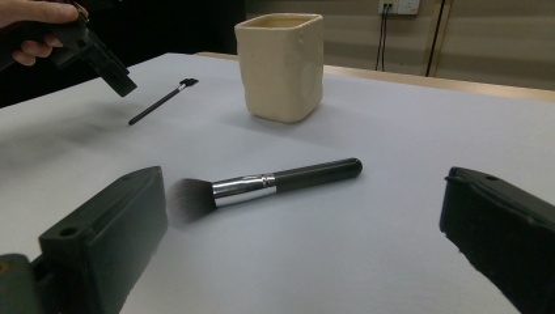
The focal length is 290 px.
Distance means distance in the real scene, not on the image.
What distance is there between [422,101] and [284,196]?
0.242 m

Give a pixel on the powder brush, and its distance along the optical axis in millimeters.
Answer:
[262,183], 233 millimeters

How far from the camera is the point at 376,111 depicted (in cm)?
34.9

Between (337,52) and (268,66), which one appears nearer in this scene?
(268,66)

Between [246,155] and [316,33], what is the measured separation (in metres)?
0.152

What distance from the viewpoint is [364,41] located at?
1.447 m

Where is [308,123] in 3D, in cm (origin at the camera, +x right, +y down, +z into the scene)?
(3.7, -3.9, 33.9)

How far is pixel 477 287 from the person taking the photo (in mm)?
163

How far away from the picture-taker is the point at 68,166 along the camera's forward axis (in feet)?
0.999

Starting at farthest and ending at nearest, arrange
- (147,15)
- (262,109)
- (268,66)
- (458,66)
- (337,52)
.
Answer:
(337,52) > (458,66) > (147,15) > (262,109) > (268,66)

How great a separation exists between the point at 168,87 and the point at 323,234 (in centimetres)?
39.8

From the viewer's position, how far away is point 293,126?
1.107 ft

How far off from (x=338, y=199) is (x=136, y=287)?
0.156 metres

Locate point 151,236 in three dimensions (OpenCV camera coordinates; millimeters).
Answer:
(-35, 22, 79)

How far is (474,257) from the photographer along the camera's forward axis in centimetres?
7.8

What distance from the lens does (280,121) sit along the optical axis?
340 mm

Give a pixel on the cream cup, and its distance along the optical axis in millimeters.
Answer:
(282, 67), 295 millimeters

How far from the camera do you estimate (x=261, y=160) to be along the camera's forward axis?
11.25 inches

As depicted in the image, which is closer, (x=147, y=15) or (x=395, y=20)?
(x=147, y=15)
